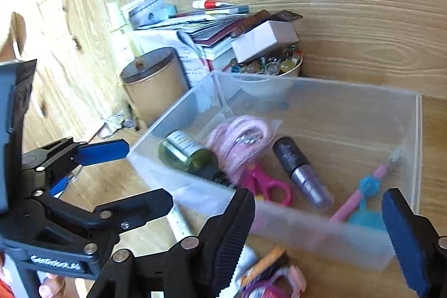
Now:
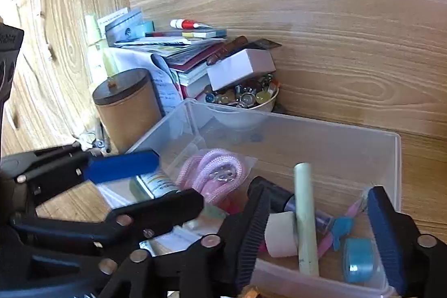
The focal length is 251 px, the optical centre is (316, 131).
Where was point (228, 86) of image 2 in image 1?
[253, 58]
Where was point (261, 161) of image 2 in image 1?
[287, 125]
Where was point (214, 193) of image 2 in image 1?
[240, 155]
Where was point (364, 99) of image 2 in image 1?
[386, 65]
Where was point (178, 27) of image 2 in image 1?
[201, 7]
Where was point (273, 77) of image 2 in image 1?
[296, 47]
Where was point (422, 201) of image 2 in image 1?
[445, 163]
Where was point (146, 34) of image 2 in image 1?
[169, 16]
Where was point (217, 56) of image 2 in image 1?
[240, 29]
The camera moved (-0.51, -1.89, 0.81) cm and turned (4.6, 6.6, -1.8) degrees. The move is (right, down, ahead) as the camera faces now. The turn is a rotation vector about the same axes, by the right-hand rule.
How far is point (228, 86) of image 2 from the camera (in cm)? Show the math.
Match in image 1: (253, 58)
Lens distortion: too large to triangulate
Estimated depth ≈ 33.0 cm
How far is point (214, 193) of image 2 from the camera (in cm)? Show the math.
Match in image 1: (240, 155)
Lens distortion: too large to triangulate
Estimated depth ≈ 22.1 cm
